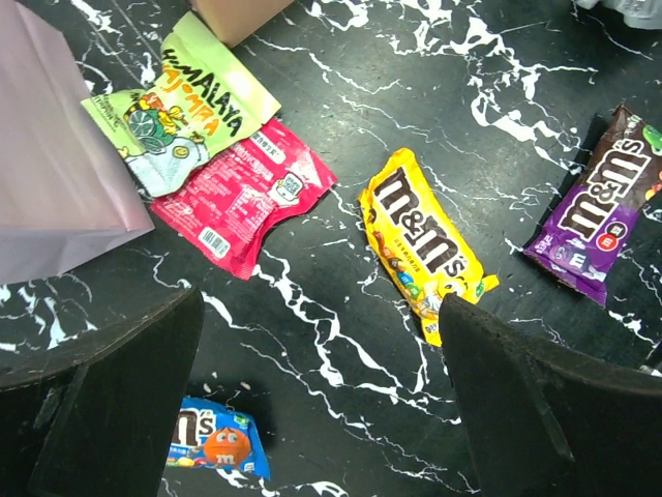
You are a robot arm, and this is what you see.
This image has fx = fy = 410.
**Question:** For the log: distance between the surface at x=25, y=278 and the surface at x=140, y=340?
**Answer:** 20.4 cm

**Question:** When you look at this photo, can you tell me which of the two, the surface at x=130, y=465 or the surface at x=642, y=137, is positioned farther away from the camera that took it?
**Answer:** the surface at x=642, y=137

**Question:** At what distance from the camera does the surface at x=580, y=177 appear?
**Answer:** 27.4 cm

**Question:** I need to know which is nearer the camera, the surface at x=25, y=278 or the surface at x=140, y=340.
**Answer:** the surface at x=140, y=340

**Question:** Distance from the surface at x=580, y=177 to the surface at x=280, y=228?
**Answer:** 20.9 cm

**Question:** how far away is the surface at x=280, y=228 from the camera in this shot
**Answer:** 28.9 cm

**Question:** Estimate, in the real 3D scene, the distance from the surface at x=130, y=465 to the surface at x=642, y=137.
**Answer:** 32.5 cm

